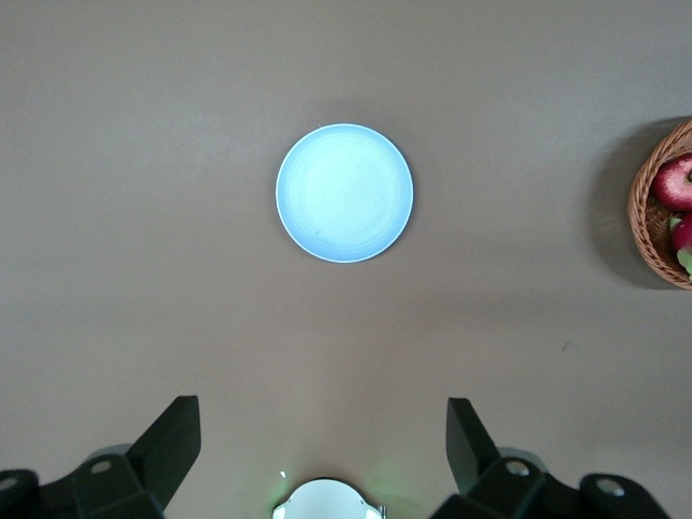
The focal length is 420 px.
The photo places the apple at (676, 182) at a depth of 53.0 cm.
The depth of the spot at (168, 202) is 64.1 cm.
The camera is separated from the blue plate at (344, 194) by 62.6 cm.
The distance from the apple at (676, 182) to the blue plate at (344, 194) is 43.5 cm.
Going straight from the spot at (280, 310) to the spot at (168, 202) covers 24.0 cm.
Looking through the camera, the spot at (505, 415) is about 68.7 cm away.
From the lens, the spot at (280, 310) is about 66.7 cm away.
